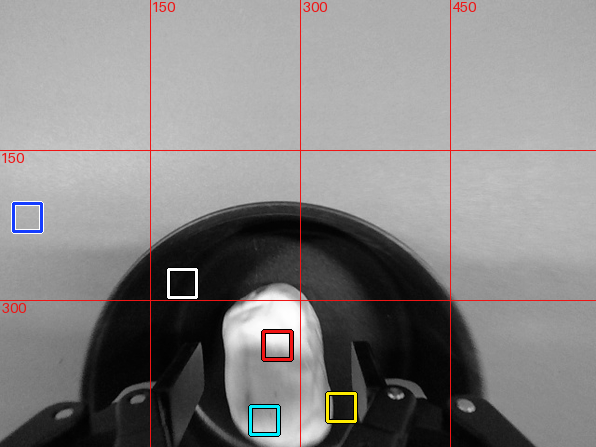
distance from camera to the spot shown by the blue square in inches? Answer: 9.9 inches
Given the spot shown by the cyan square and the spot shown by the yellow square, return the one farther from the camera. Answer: the spot shown by the yellow square
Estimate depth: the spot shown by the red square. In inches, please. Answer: 7.4 inches
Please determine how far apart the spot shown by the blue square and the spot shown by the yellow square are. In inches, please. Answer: 9.9 inches
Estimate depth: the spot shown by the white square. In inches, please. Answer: 9.0 inches
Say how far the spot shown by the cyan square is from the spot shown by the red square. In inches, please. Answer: 1.6 inches
